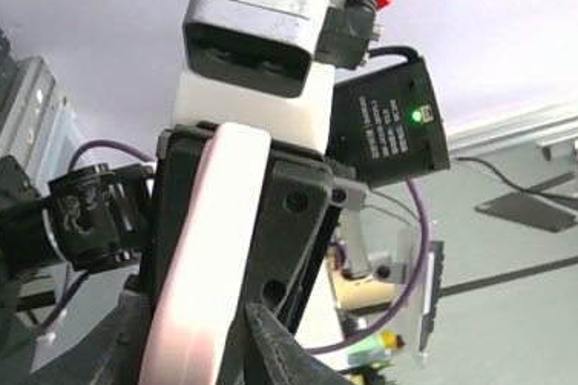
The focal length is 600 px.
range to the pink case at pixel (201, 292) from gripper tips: 32 millimeters
